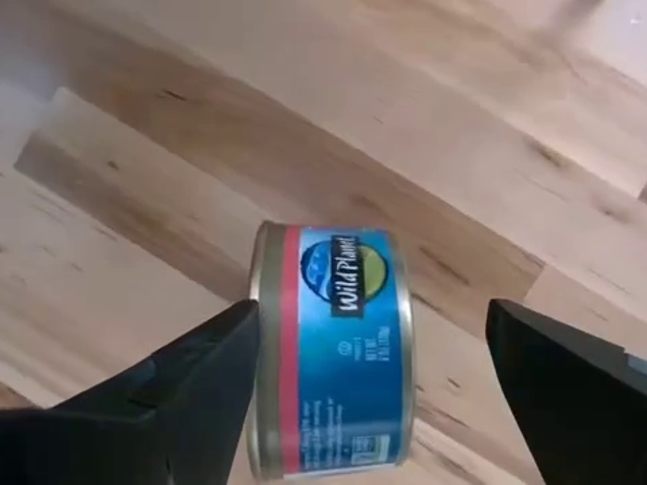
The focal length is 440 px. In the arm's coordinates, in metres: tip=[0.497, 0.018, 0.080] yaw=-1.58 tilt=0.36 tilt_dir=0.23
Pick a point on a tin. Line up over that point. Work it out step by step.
Tin: pixel (330, 416)
Going straight down, the gripper lands at: (380, 313)
Gap right in the image ~ -0.012 m
Gap up in the image ~ -0.025 m
Image right, in the arm's axes = (cos(yaw), sin(yaw)) = (cos(-1.58), sin(-1.58)) = (-0.009, -1.000)
Image up, in the arm's axes = (-sin(yaw), cos(yaw)) = (1.000, -0.009)
Move = gap right * image right + gap up * image up = -0.012 * (-0.009, -1.000) + (-0.025) * (1.000, -0.009) = (-0.025, 0.012) m
Target = tip + move = (0.497, 0.018) + (-0.025, 0.012) = (0.472, 0.030) m
Distance to move = sqrt((-0.025)**2 + 0.012**2) = 0.028 m
Lined up to begin with (within 0.02 m)? 0.028 >= 0.02, so no
